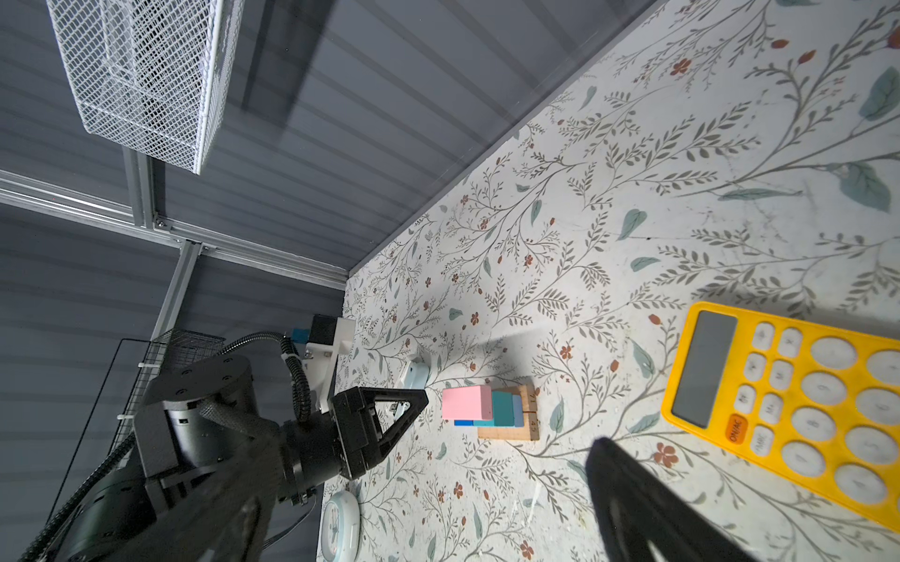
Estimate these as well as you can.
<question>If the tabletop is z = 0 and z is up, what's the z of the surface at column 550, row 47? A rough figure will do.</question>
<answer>3 centimetres</answer>
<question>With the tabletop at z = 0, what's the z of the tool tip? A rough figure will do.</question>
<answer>24 centimetres</answer>
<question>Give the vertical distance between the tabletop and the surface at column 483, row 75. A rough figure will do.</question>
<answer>7 centimetres</answer>
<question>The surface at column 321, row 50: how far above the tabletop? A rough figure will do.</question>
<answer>26 centimetres</answer>
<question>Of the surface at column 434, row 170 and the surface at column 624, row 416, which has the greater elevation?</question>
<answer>the surface at column 434, row 170</answer>
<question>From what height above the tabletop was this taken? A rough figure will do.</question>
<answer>30 centimetres</answer>
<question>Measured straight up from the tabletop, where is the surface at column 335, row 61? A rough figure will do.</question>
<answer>24 centimetres</answer>
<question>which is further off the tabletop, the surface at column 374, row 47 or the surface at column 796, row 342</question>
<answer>the surface at column 374, row 47</answer>
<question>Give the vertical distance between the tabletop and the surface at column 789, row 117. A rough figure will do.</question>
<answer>0 centimetres</answer>
